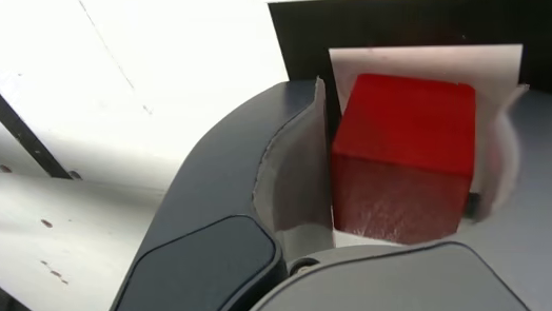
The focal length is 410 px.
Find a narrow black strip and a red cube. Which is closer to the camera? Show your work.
Narrow black strip: pixel (32, 142), depth ≈ 24.4 cm
Red cube: pixel (403, 147), depth ≈ 11.7 cm
Comparison: 11.7 < 24.4
Closer to the camera: red cube
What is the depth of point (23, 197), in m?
0.301
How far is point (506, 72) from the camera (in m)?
0.131
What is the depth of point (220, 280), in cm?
6.5
